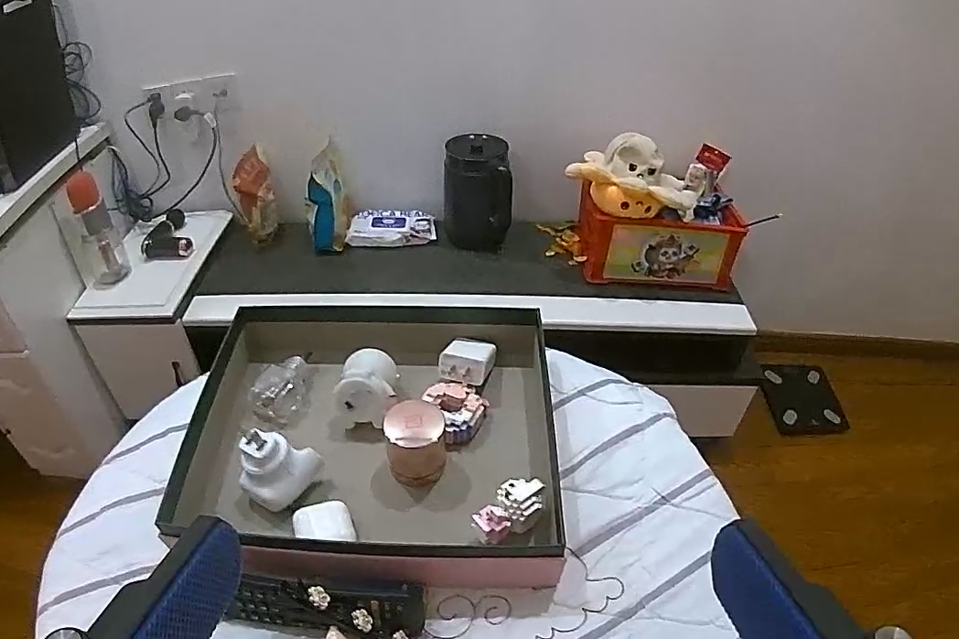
Q: check: width of the rose-gold jar at (414, 428) < 60 mm? Return JSON.
A: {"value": true}
Q: How long is the rose-gold jar at (414, 428) in actual size? (Unit: mm) No need to be exact. Return JSON.
A: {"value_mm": 66}
Q: How far does the camera sit from the rose-gold jar at (414, 428)? (Unit: mm) No need to be exact. Return JSON.
A: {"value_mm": 400}
